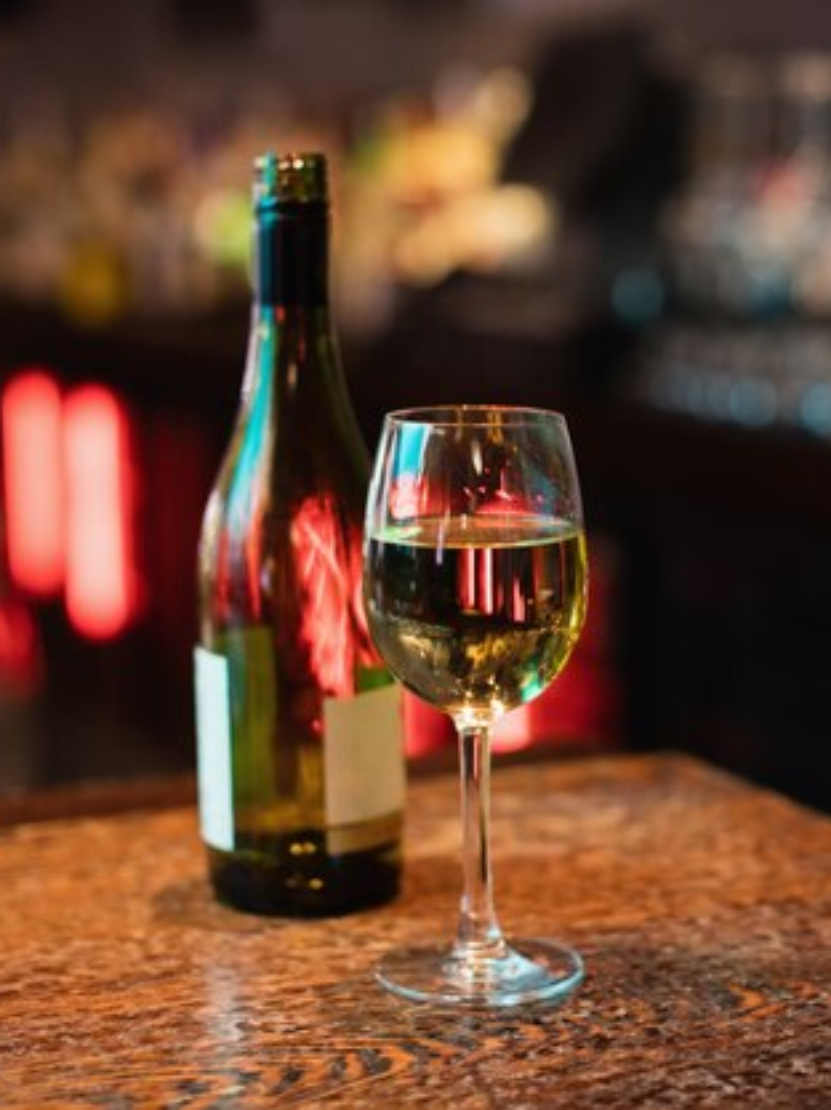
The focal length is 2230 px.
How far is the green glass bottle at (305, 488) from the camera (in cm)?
109.9
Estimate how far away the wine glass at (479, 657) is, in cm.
95.1
